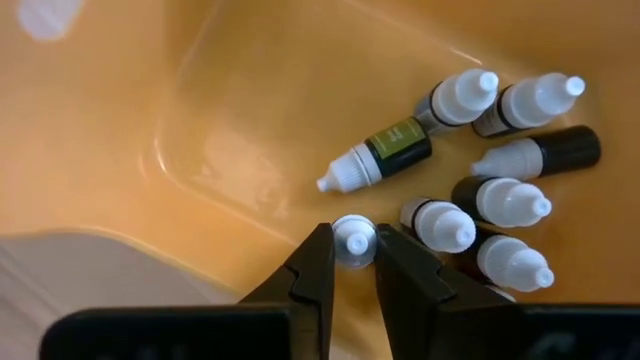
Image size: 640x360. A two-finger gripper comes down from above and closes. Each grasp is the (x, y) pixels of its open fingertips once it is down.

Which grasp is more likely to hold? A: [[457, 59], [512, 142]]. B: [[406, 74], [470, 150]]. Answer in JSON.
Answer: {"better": "B", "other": "slips"}

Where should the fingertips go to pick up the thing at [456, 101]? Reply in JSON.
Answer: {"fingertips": [[333, 216], [469, 57]]}

